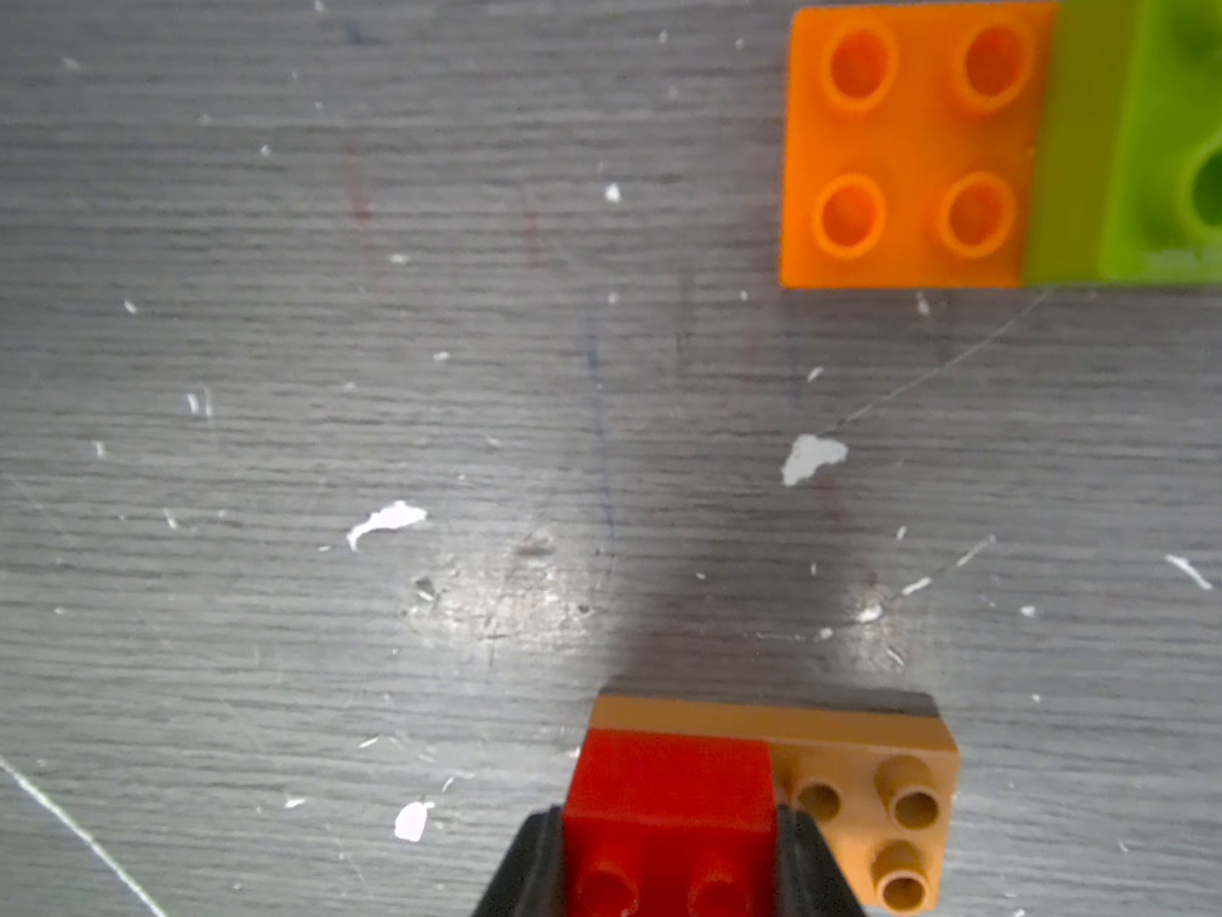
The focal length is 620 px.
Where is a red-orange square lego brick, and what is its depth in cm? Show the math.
Location: (911, 84)
Endpoints: (785, 139), (1034, 148)
Size in the image = sqrt((1034 - 785)**2 + (148 - 139)**2) = 249 px
Physical size ~ 3.0 cm
Distance = focal length * physical size / size in the image = 620 * 3.0 / 249 = 7.5 cm
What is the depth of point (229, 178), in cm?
9.6
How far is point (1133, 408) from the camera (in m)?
0.093
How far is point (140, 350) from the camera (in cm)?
10.4
